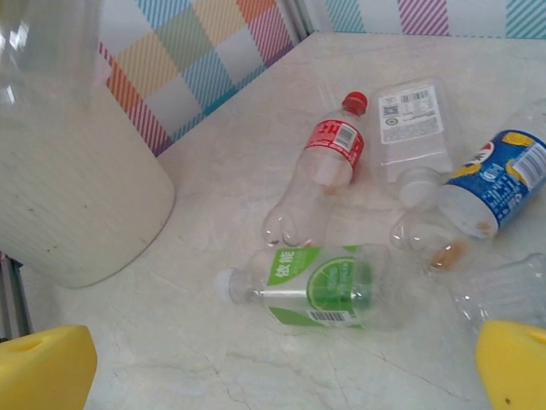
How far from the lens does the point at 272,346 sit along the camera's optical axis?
33.8 cm

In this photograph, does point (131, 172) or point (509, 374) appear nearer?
point (509, 374)

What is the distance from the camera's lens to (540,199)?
1.076ft

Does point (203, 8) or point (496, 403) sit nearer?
point (496, 403)

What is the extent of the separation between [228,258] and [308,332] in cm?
14.0

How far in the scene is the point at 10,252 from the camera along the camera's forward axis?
454 millimetres

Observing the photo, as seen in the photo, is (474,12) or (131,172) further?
(474,12)

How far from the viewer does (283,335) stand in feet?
1.12

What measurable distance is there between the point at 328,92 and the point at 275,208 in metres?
0.30

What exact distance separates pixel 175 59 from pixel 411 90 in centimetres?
46.3

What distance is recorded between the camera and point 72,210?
1.408 feet

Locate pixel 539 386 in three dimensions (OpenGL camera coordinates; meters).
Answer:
(0.051, -0.034, -0.072)

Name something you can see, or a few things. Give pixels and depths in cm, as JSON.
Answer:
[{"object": "lime-label bottle", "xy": [321, 290], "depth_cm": 29.1}]

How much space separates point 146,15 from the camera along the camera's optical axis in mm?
652

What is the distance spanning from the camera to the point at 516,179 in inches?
11.52

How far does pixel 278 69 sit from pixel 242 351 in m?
0.55

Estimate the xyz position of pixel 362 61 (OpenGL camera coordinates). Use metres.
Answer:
(0.147, 0.236, -0.622)

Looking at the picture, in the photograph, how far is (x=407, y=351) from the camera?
0.29 metres
